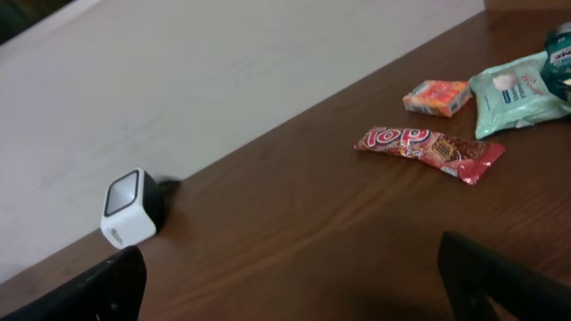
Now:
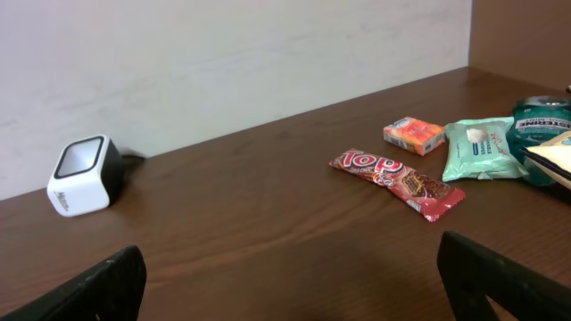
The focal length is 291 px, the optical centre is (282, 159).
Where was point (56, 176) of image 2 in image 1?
[106, 214]
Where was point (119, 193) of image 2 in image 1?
[164, 219]
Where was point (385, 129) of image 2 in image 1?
[405, 99]
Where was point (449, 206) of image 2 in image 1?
[488, 164]
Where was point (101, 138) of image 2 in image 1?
[136, 172]
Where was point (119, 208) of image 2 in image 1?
[166, 232]
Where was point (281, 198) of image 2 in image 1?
[313, 192]
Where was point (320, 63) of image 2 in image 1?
[325, 49]
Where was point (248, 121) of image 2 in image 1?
[267, 124]
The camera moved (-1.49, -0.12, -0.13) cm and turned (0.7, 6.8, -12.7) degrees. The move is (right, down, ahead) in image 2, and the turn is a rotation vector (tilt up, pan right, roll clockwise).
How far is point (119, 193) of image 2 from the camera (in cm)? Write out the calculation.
In image 1: (164, 219)
Lens distortion: small
With the camera's turn undone = (164, 219) rotated by (-0.7, -6.8, 12.7) degrees = (110, 193)
Shift in x = 110 − 119 = -9 px, too small to triangulate
Estimated depth ≈ 49.2 cm
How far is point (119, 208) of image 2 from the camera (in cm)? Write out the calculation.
In image 1: (166, 232)
Lens distortion: small
With the camera's turn undone = (166, 232) rotated by (-0.7, -6.8, 12.7) degrees = (109, 207)
Shift in x = 109 − 119 = -10 px
Pixels from centre = 109 − 282 = -173 px
Depth = (focal length × move right − pixels from centre × move ahead) ÷ shift = (291 × (-1.49) − (-173) × (-0.13)) ÷ (-10) = (-433.59 − 22.49) ÷ (-10) = -456.08 ÷ (-10) = 45.6 cm
